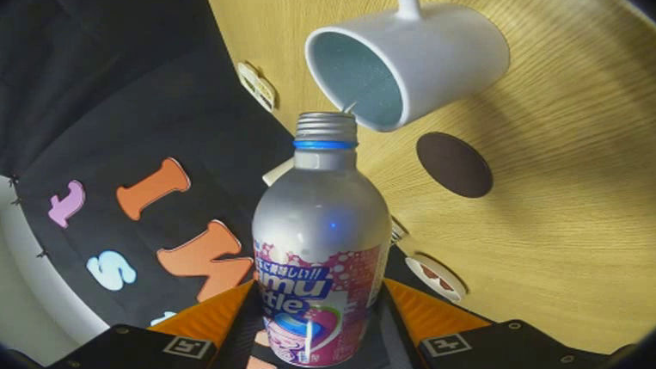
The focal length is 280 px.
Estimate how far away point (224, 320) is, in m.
0.10
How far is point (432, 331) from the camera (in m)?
0.08
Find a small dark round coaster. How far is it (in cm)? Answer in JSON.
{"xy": [453, 163], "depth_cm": 25.0}
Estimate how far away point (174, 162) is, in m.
0.74
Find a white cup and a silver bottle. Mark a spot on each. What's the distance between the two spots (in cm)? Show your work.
White cup: pixel (400, 60), depth: about 9.2 cm
Silver bottle: pixel (323, 215), depth: about 10.0 cm
Offset across the image: about 7.2 cm
Depth offset = 10.0 - 9.2 = 0.8 cm
Straight-line distance = sqrt(offset across the image^2 + depth offset^2) = sqrt(7.2^2 + 0.8^2) = 7.2 cm
